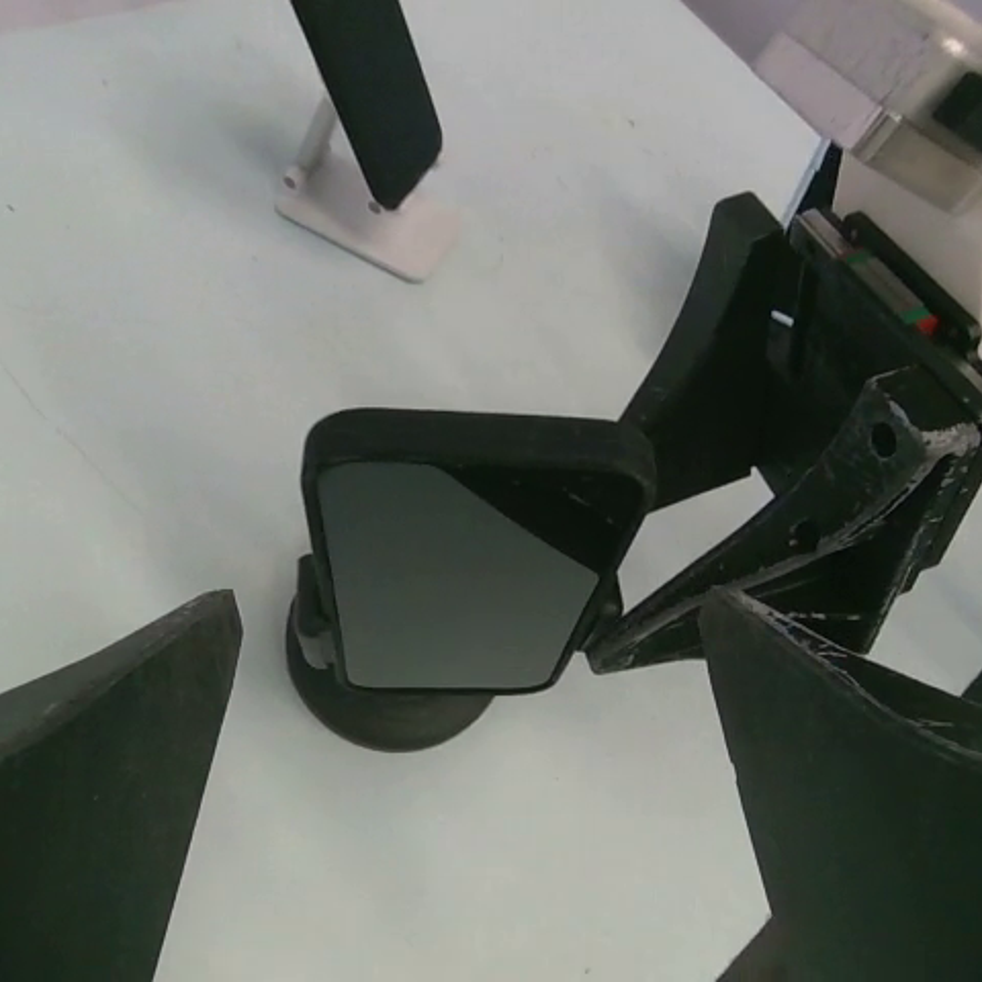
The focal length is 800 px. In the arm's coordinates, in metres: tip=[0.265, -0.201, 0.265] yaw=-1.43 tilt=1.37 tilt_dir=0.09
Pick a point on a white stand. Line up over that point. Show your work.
White stand: pixel (328, 199)
Where the gripper would land: (341, 786)
Offset right in the image ≈ -0.035 m
Offset up in the image ≈ 0.360 m
Image right, in the arm's axes = (cos(yaw), sin(yaw)) = (cos(-1.43), sin(-1.43)) = (0.140, -0.990)
Image up, in the arm's axes = (-sin(yaw), cos(yaw)) = (0.990, 0.140)
Move = offset right × image right + offset up × image up = -0.035 × (0.140, -0.990) + 0.360 × (0.990, 0.140) = (0.351, 0.085) m
Target = tip + move = (0.265, -0.201) + (0.351, 0.085) = (0.616, -0.116) m
Length of the move = √(0.351² + 0.085²) = 0.361 m
Lined up to begin with (within 0.02 m)? 0.361 ≥ 0.02, so no
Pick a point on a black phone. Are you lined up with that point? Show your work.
Black phone: pixel (363, 50)
Where the gripper would land: (341, 786)
Offset right in the image ≈ -0.025 m (as if seen from straight overhead; perspective puts the point's pixel right of the landing spot)
Offset up in the image ≈ 0.351 m
Image right, in the arm's axes = (cos(yaw), sin(yaw)) = (cos(-1.43), sin(-1.43)) = (0.140, -0.990)
Image up, in the arm's axes = (-sin(yaw), cos(yaw)) = (0.990, 0.140)
Move = offset right × image right + offset up × image up = -0.025 × (0.140, -0.990) + 0.351 × (0.990, 0.140) = (0.344, 0.074) m
Target = tip + move = (0.265, -0.201) + (0.344, 0.074) = (0.609, -0.127) m
Length of the move = √(0.344² + 0.074²) = 0.352 m
Lined up (within 0.02 m)? 0.352 ≥ 0.02, so no
